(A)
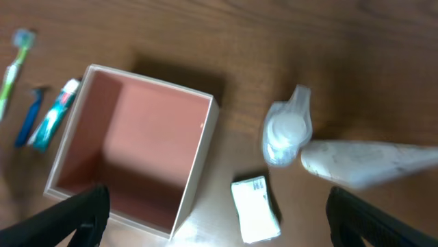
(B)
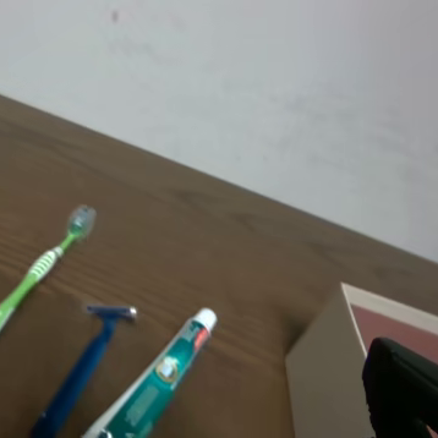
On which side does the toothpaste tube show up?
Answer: Left
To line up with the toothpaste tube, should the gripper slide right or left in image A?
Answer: Left
